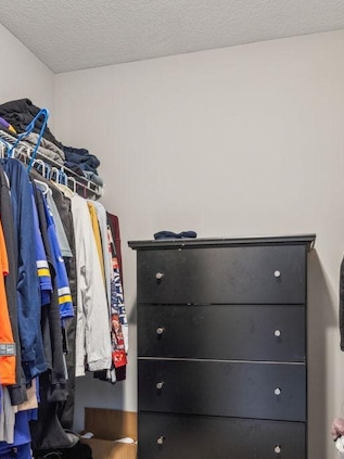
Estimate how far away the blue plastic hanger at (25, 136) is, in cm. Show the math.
Opposite edges: (46, 109), (12, 154)
Physical size ≈ 24.4 cm
Size in pixels = √((46 − 12)² + (154 − 109)²) = 56 px
Focal length ≈ 510 px
Depth = focal length × physical size ÷ size in pixels = 510 × 24.4 ÷ 56 = 222.2 cm
